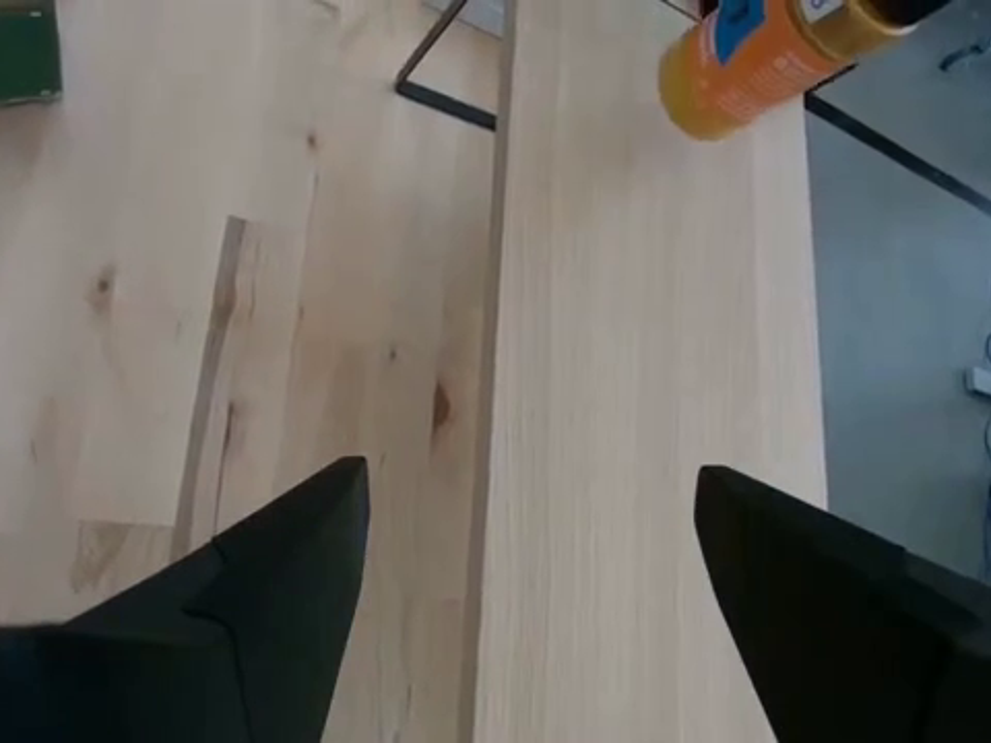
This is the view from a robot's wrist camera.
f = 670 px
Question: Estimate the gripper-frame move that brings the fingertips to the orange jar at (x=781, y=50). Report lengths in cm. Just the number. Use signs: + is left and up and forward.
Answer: [-10.2, 8.2, 17.4]

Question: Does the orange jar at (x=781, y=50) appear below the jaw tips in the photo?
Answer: no

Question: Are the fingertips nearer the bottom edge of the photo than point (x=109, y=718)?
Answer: no

